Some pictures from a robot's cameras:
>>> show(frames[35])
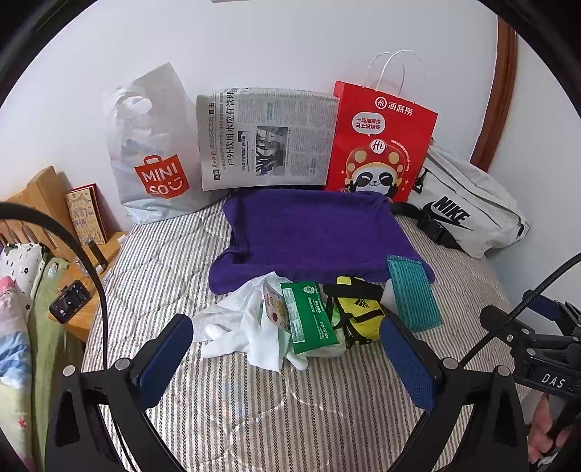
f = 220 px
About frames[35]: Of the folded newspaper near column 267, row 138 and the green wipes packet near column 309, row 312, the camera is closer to the green wipes packet.
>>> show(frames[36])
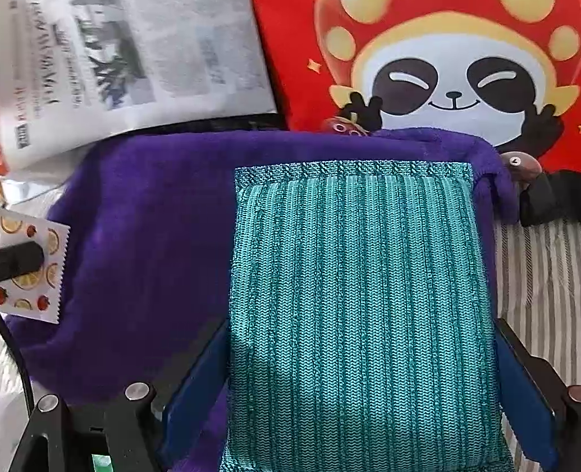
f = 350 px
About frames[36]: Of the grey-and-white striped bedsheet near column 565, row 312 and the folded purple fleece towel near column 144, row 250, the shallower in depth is the grey-and-white striped bedsheet.
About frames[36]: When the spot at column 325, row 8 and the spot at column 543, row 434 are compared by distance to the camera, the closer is the spot at column 543, row 434.
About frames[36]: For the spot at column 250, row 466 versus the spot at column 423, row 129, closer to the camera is the spot at column 250, row 466.
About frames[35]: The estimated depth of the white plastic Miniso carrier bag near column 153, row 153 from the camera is 11.3 inches.
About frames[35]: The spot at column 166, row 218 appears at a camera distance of 16.8 inches.
